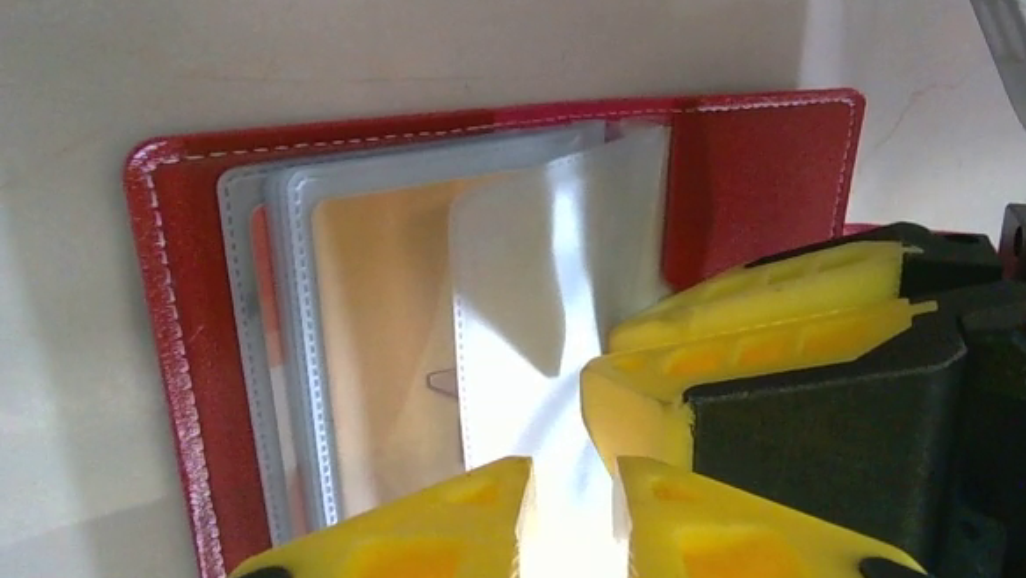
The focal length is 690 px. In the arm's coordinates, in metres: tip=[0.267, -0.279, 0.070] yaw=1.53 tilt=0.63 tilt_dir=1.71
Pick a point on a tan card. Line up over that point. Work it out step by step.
Tan card: pixel (378, 324)
Where the gripper would land: (433, 358)
Offset right in the image ≈ -0.010 m
Offset up in the image ≈ 0.011 m
Image right, in the arm's axes = (cos(yaw), sin(yaw)) = (cos(1.53), sin(1.53)) = (0.041, 0.999)
Image up, in the arm's axes = (-sin(yaw), cos(yaw)) = (-0.999, 0.041)
Move = offset right × image right + offset up × image up = -0.010 × (0.041, 0.999) + 0.011 × (-0.999, 0.041) = (-0.011, -0.010) m
New position = tip + move = (0.267, -0.279) + (-0.011, -0.010) = (0.256, -0.289) m
Distance to move = √((-0.011)² + (-0.010)²) = 0.015 m
Lined up to begin with (within 0.02 m)? 0.015 < 0.02, so yes
